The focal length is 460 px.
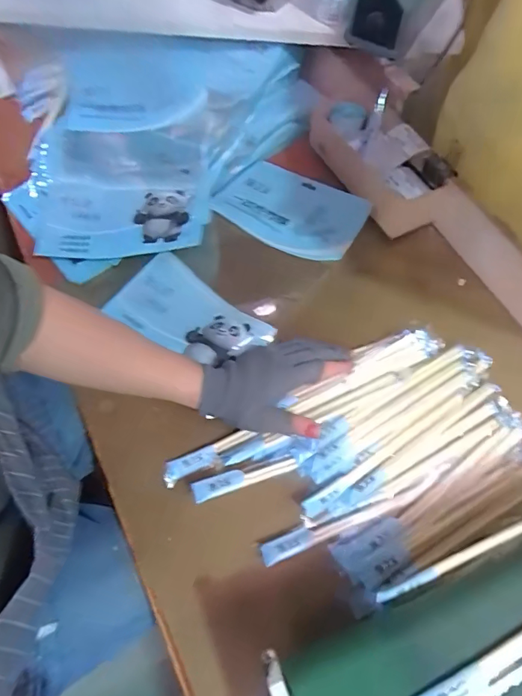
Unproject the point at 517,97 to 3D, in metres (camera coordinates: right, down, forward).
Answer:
(0.210, -0.206, 0.377)

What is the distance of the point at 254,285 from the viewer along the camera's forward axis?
23.61 inches

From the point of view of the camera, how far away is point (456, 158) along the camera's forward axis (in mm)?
569

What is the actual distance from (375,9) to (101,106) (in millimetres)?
379

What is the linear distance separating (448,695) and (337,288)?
40.9 centimetres

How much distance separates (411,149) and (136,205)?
351 mm

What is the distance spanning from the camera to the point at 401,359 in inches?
19.70

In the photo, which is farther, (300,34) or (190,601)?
(300,34)

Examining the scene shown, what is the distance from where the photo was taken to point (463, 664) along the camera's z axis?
0.31 meters

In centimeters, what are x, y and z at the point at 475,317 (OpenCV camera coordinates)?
(25.8, -3.6, 55.2)

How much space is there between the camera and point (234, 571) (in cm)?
44.5

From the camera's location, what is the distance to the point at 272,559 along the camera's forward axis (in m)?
0.43

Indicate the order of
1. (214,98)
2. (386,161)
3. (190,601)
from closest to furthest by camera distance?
(190,601), (386,161), (214,98)

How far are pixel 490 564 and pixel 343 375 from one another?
21.3 cm

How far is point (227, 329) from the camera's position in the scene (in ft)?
1.76

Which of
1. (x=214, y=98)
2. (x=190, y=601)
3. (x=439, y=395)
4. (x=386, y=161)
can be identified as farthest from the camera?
(x=214, y=98)

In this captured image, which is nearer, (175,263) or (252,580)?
(252,580)

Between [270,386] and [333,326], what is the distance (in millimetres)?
137

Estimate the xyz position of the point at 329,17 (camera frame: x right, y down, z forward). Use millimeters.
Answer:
(90, -430, 598)

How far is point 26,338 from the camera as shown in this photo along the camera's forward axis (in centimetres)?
39.8

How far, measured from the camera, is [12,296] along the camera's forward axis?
387 millimetres

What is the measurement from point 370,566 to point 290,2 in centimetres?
69.1

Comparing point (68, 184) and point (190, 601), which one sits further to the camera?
point (68, 184)
